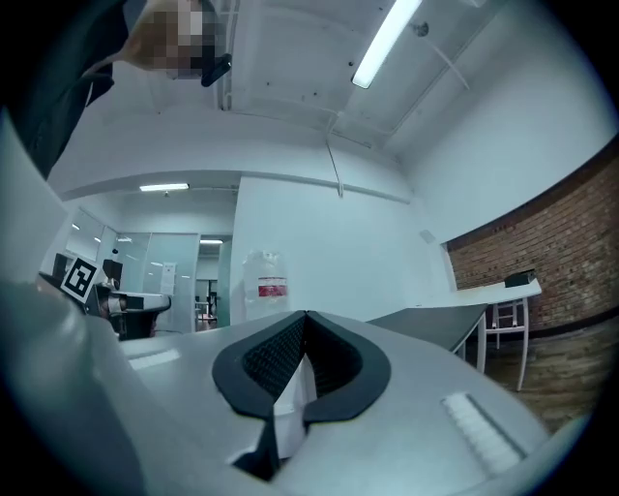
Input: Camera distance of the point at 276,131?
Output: 59.8 inches
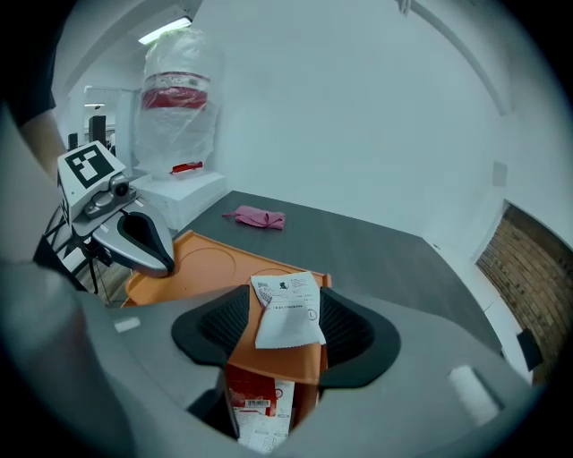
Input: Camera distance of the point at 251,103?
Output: 16.5 inches
